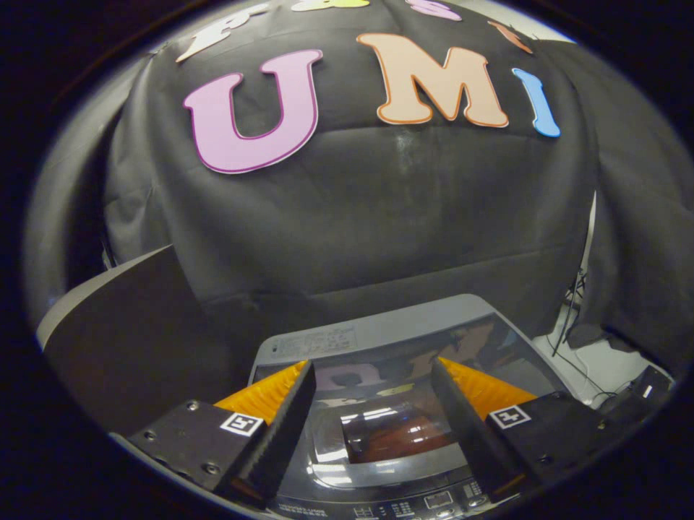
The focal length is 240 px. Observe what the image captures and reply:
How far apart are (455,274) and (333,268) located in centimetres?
24.0

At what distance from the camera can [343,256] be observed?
396 mm

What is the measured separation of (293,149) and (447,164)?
25.3cm

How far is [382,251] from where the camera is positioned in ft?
1.33

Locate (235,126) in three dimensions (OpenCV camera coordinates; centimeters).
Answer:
(-18.6, -24.3, 28.9)

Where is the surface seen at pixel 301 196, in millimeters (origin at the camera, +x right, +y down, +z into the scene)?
(-71, -112, 348)

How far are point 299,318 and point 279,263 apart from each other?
12.9 centimetres

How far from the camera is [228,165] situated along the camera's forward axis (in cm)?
31.4

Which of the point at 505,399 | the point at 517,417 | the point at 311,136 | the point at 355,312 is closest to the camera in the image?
the point at 517,417

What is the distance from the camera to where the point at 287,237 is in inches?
14.46

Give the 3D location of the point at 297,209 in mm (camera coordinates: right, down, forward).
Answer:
(-78, -90, 354)

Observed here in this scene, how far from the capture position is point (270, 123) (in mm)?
299

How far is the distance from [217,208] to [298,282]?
20.3 centimetres

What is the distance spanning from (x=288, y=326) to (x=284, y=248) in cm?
17.7

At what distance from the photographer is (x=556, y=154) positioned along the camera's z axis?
319 millimetres

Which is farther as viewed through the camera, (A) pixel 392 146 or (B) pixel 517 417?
(A) pixel 392 146

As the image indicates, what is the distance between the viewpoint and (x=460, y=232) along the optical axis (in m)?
0.40

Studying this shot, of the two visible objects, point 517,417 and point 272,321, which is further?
point 272,321

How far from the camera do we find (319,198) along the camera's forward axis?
0.35m

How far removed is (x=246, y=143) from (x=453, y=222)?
38.5cm

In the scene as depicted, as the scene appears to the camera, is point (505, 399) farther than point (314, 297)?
No

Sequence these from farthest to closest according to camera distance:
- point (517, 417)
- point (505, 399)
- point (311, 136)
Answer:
point (311, 136), point (505, 399), point (517, 417)

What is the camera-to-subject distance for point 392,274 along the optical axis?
16.65 inches
